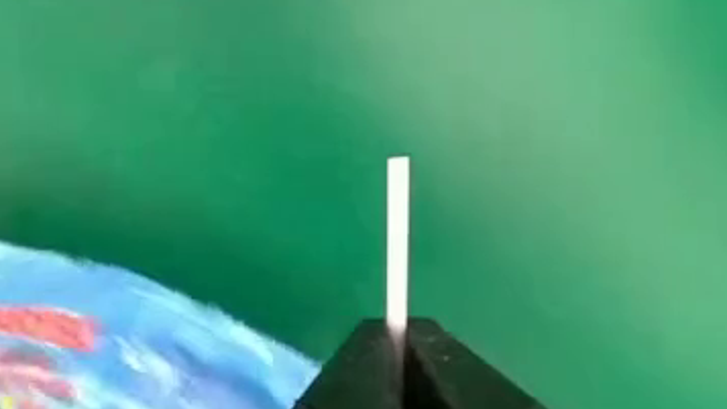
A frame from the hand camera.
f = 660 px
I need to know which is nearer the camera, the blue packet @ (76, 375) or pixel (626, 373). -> blue packet @ (76, 375)
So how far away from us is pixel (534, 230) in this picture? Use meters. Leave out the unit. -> 0.132
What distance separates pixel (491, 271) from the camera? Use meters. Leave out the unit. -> 0.133
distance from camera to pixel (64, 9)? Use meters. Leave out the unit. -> 0.115
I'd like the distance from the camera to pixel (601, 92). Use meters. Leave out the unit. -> 0.129
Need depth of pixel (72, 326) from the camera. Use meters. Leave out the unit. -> 0.114
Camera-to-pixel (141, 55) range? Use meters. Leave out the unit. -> 0.118
